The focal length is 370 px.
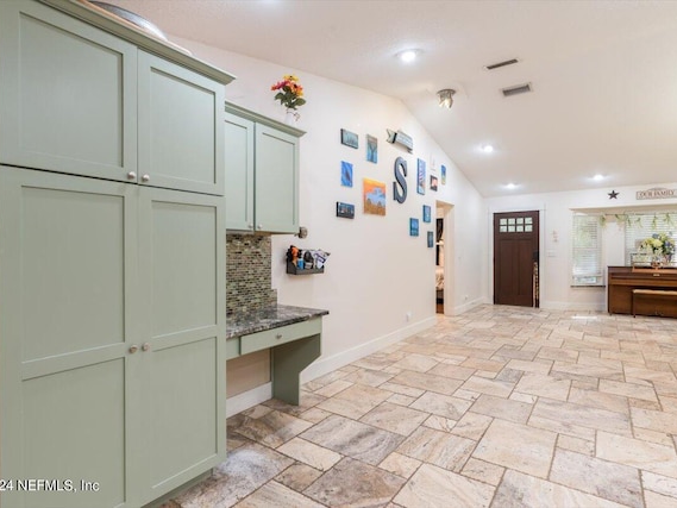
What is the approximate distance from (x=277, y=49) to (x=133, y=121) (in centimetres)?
176

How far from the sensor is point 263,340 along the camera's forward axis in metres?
2.42

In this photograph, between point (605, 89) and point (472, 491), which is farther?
point (605, 89)

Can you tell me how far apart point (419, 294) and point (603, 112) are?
330 cm

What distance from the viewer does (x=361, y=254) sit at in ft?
13.6

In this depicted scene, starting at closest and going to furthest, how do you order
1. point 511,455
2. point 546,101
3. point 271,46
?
point 511,455 < point 271,46 < point 546,101

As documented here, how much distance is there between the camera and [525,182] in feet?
23.6

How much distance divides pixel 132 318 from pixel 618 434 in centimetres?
302

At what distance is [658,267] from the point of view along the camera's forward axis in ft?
21.8

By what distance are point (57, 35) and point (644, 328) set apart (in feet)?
24.5

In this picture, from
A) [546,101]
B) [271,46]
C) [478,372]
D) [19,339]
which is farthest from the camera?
[546,101]

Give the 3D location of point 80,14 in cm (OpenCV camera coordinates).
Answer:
(-99, -92, 146)

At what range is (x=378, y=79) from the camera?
388cm

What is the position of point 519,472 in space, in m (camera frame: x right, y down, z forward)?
(1.01, 1.22, 2.04)

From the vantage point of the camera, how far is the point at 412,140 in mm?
5119

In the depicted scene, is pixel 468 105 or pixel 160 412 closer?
pixel 160 412

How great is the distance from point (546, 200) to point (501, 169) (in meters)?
1.73

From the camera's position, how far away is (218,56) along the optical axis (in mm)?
2821

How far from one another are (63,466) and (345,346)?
278 cm

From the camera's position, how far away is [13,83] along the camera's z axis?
132cm

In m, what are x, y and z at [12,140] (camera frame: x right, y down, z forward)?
(-1.12, -0.39, 1.31)

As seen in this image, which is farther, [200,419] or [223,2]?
[223,2]

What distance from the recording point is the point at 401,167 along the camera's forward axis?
4.86 m
